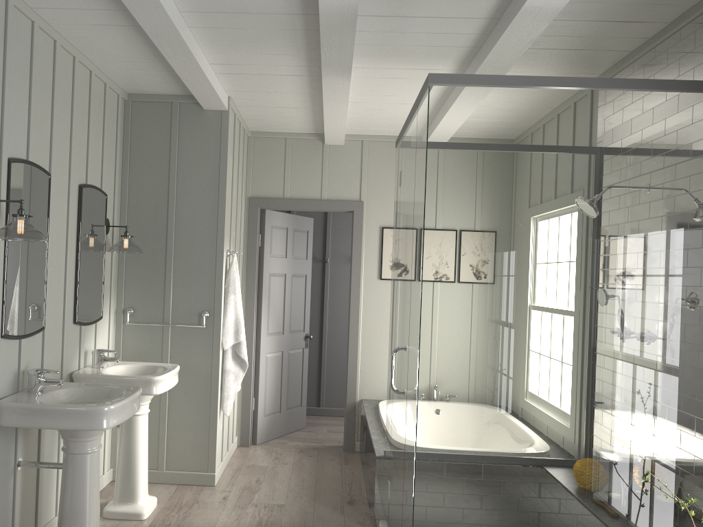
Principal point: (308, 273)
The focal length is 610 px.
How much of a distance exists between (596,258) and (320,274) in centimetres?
435

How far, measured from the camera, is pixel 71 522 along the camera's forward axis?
2927 millimetres

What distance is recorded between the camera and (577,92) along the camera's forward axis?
7.96 ft

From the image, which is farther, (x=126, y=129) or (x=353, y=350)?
(x=353, y=350)

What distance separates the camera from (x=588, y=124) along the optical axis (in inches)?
95.3

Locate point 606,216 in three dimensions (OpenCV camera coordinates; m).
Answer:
(1.19, -0.23, 2.42)

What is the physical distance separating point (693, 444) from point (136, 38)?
10.7ft

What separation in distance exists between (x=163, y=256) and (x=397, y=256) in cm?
182

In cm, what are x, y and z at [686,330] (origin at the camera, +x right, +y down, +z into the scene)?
(150, 23, 241)

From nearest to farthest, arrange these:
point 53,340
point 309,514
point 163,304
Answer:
point 53,340
point 309,514
point 163,304

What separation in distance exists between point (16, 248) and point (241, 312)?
6.19ft

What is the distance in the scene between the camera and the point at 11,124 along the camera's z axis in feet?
9.35

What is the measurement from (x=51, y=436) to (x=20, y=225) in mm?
1355

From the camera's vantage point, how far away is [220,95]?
158 inches

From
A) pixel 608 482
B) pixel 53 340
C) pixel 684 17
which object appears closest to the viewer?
pixel 608 482

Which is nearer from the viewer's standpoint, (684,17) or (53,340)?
(684,17)

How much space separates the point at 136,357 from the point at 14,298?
1.55m

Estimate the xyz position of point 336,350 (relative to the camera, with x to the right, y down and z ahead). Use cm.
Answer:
(29, 85, 663)

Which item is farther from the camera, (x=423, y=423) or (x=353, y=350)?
(x=353, y=350)

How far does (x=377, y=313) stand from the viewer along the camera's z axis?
5.32 metres

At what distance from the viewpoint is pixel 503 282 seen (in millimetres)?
2433

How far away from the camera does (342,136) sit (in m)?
4.99

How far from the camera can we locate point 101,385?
326 centimetres
